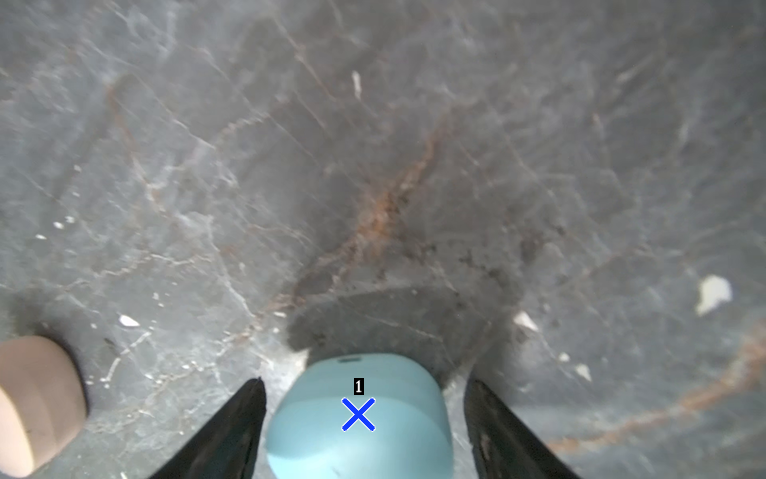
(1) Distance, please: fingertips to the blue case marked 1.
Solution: 0.8 inches
